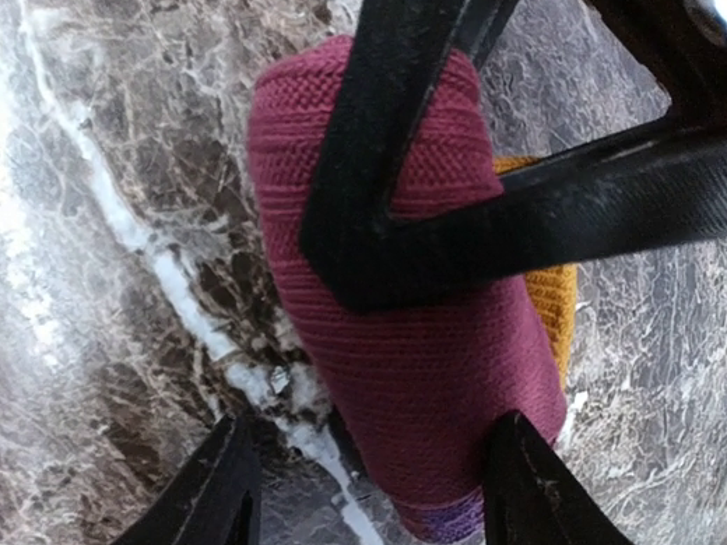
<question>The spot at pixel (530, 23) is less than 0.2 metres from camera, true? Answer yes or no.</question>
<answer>Yes</answer>
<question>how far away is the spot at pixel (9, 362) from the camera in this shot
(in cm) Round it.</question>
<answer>7 centimetres from the camera.</answer>
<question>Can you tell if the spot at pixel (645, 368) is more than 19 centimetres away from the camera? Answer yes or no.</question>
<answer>No</answer>
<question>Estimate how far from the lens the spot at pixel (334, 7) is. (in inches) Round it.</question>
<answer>The camera is 4 inches from the spot at pixel (334, 7).</answer>
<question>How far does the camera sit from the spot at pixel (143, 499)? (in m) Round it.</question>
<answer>Its depth is about 0.09 metres.</answer>
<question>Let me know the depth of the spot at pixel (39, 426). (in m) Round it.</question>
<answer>It's roughly 0.08 metres from the lens.</answer>
